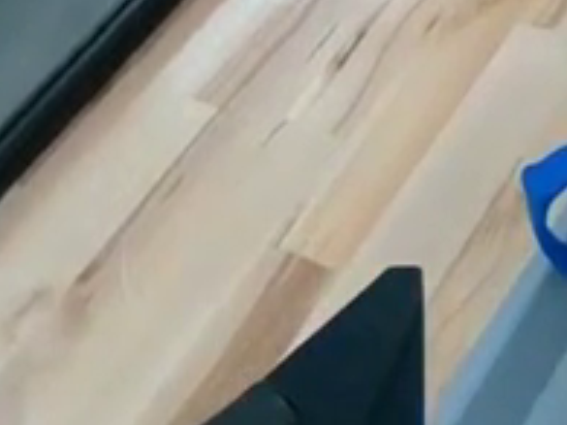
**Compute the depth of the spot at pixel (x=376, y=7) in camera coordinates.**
About 49.2 cm.

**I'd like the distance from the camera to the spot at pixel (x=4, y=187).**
The spot at pixel (x=4, y=187) sits about 54.3 cm away.

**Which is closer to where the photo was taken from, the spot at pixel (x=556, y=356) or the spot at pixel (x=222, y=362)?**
The spot at pixel (x=556, y=356) sits closer.

